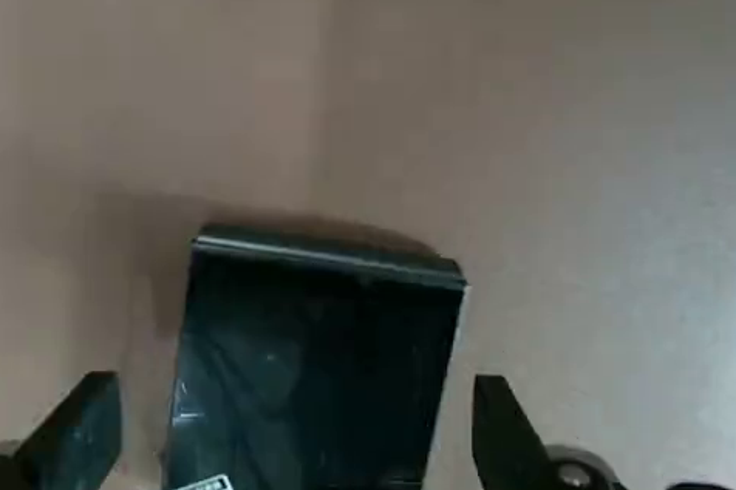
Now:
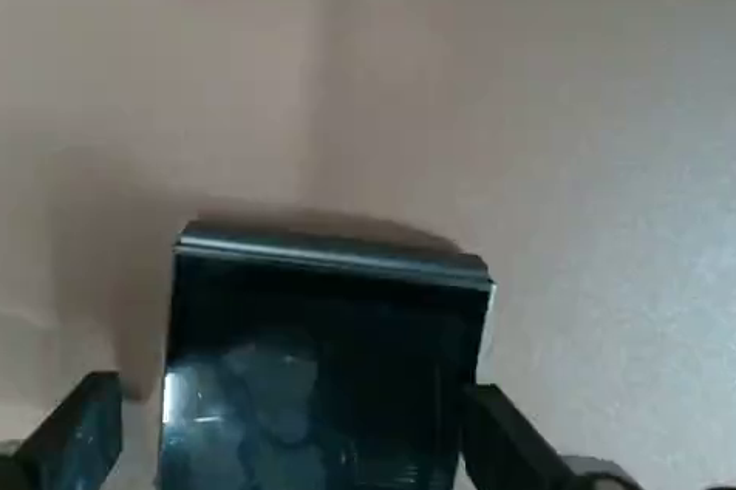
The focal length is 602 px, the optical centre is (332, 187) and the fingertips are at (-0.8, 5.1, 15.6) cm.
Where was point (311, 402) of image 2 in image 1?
[304, 387]
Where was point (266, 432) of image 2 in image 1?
[264, 411]
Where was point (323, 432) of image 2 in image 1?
[314, 413]
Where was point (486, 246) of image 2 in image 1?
[462, 249]
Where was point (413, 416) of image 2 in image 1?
[398, 398]
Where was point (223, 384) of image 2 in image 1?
[228, 369]
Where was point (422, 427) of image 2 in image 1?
[406, 408]
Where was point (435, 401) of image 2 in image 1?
[417, 385]
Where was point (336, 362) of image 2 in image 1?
[326, 351]
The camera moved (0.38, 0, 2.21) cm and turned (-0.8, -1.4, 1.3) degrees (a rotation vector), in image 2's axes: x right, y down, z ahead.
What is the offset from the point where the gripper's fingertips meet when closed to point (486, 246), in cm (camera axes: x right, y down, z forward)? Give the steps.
Match in image 1: (462, 249)
Lens distortion: small
Without the rotation = (462, 249) rotated by (0.8, 1.4, -1.3) degrees = (479, 238)
Shift in y = 238 - 246 = -8 px, too small to triangulate
Estimated depth: about 14.7 cm
Right of the camera = (x - centre x) * depth / focal length = (486 - 332) * 14.7 / 602 = 3.8 cm
Down from the camera = (y - centre y) * depth / focal length = (246 - 187) * 14.7 / 602 = 1.4 cm
From the fingertips = (right, down, depth) - fingertips = (3.8, 1.4, 14.7) - (-0.8, 5.1, 15.6) = (4.6, -3.7, -0.9) cm
Between the fingers? no
